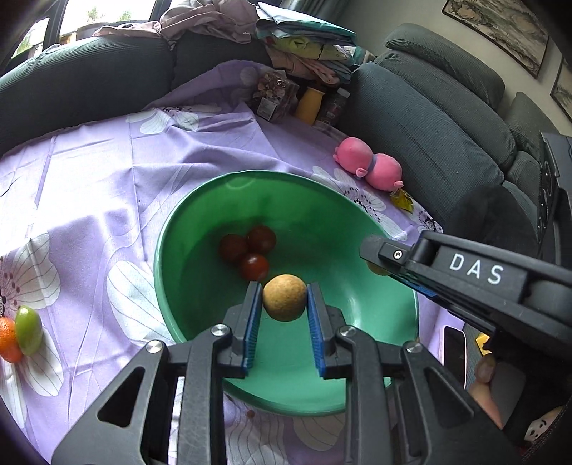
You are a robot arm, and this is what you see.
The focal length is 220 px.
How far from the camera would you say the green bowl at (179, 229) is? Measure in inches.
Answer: 5.7 in.
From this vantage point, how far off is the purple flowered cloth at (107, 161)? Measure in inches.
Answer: 9.0 in.
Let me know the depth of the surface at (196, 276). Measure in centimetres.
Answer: 17.7 cm.
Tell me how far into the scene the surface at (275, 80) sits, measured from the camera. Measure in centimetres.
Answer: 43.4 cm.
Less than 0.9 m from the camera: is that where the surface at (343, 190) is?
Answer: Yes.
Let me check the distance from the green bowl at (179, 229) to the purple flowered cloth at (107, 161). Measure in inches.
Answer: 9.0 in.
